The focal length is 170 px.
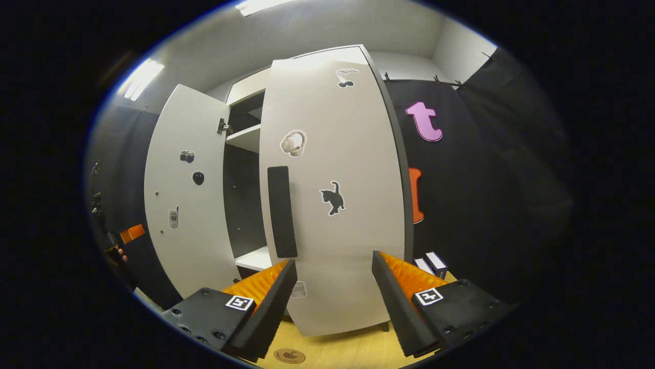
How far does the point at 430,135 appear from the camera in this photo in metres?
0.72

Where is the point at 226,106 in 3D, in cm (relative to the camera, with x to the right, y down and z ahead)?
(-38.1, -34.9, 45.3)

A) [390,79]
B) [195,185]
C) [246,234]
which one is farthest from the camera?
[390,79]

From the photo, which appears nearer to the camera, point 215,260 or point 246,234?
point 215,260

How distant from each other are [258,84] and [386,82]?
0.84 meters

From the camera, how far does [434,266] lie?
16.14 inches

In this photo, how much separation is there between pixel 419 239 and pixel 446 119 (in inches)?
30.89

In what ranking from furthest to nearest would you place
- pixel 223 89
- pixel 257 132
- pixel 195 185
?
pixel 223 89 > pixel 257 132 > pixel 195 185

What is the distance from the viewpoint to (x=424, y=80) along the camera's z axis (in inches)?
29.93

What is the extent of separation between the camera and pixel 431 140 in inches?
28.33

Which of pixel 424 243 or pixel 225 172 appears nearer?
pixel 225 172

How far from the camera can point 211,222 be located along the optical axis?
402mm

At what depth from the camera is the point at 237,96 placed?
461 mm

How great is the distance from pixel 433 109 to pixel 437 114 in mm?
41

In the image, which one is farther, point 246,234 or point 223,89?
point 223,89

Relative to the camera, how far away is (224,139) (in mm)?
471

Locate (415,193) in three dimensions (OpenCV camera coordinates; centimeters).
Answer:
(43.8, 2.8, 74.3)

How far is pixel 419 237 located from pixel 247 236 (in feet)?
2.66

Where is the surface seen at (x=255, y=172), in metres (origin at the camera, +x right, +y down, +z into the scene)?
(-0.319, -0.079, 0.661)

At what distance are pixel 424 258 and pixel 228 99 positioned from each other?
105.5cm

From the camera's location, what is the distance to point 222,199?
0.46 metres

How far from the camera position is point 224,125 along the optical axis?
455 millimetres

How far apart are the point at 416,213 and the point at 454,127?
0.61m
